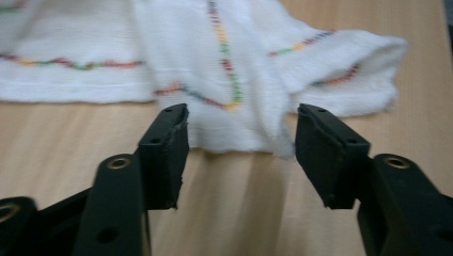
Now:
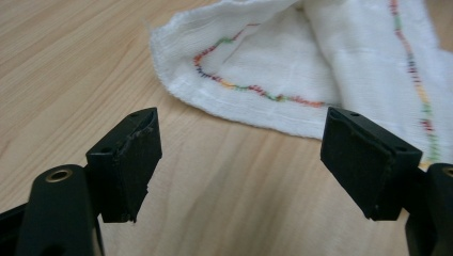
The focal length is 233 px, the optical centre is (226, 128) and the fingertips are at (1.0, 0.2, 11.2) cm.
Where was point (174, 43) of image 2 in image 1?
out of view
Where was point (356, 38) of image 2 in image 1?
out of view
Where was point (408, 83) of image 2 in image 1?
[206, 25]
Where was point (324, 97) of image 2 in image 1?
[139, 56]
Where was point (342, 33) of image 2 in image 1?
out of view
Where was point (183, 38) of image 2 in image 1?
out of view
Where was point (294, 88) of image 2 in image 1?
[107, 52]
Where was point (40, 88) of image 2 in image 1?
out of view
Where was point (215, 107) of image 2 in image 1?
[8, 90]
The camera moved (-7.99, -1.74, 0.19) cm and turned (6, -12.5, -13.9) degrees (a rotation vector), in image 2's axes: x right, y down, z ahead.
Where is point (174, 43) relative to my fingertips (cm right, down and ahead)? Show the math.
Same point in image 1: out of view, so can't triangulate
Estimated depth ≈ 15.5 cm
Right of the camera = (x − centre x) × depth ÷ focal length = (174 − 226) × 15.5 ÷ 233 = -3.5 cm
Down from the camera = (y − centre y) × depth ÷ focal length = (43 − 128) × 15.5 ÷ 233 = -5.7 cm
Offset = (right, down, depth) − fingertips = (-3.5, -5.7, 15.5) − (1.0, 0.2, 11.2) = (-4.5, -5.9, 4.3) cm
Is that point where the fingertips would close? no
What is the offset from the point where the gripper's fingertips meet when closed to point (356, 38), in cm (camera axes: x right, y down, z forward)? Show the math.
Same point in image 1: out of view, so can't triangulate
Estimated depth ≈ 15.4 cm
Right of the camera = (x − centre x) × depth ÷ focal length = (356 − 226) × 15.4 ÷ 233 = 8.6 cm
Down from the camera = (y − centre y) × depth ÷ focal length = (38 − 128) × 15.4 ÷ 233 = -5.9 cm
Offset = (right, down, depth) − fingertips = (8.6, -5.9, 15.4) − (1.0, 0.2, 11.2) = (7.6, -6.1, 4.2) cm
Is that point where the fingertips would close? no
